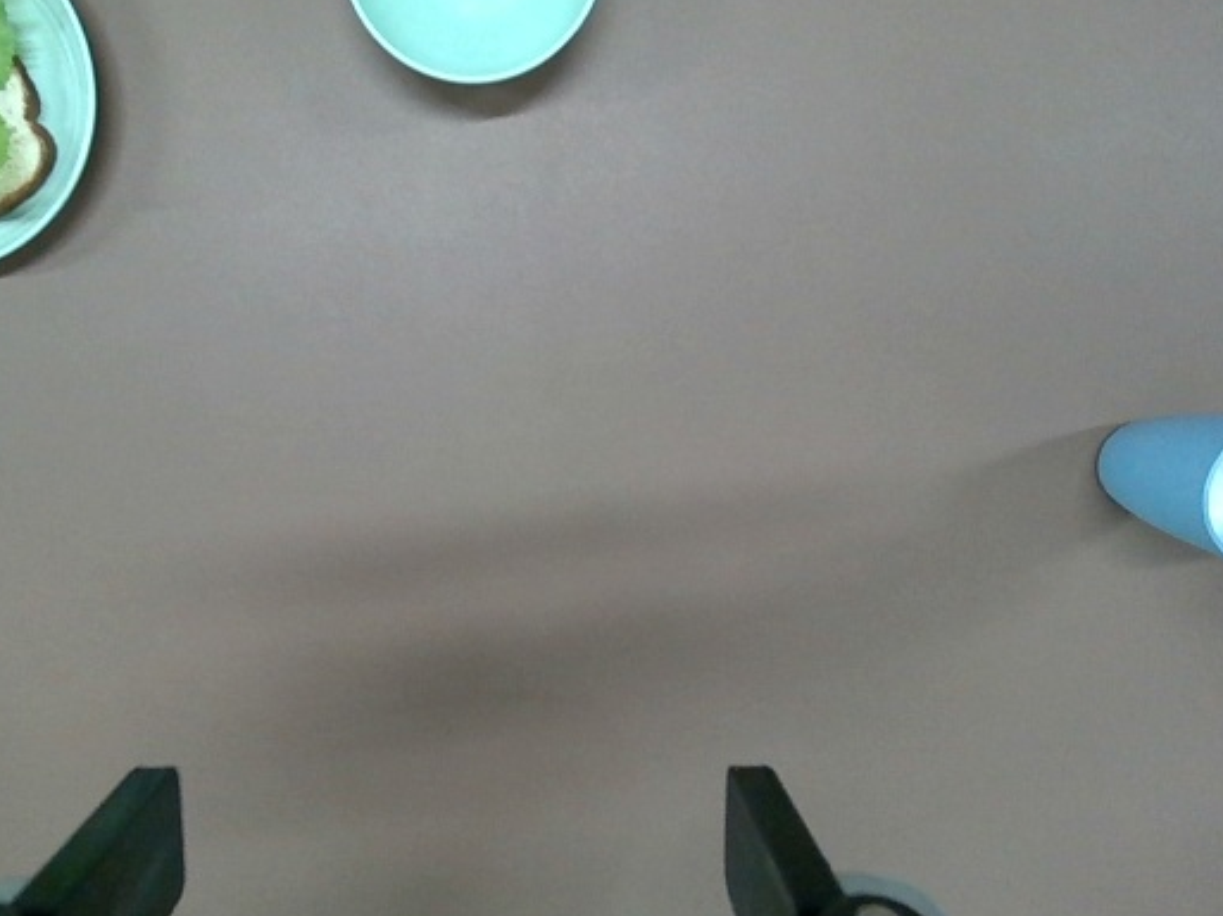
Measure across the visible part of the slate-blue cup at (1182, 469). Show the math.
Real size ≈ 6.9 cm
Edge pixels: (1182, 417), (1182, 541)
Size in the image = 541 - 417 = 124 px
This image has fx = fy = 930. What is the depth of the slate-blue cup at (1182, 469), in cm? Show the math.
Distance from the camera = focal length · real size / size in the image = 930 · 6.9 / 124 = 51.8 cm
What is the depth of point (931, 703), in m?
0.571
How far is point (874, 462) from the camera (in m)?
0.548
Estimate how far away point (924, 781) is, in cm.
57.8
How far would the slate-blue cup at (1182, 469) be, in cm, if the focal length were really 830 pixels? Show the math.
Distance from the camera = focal length · real size / size in the image = 830 · 6.9 / 124 = 46.2 cm
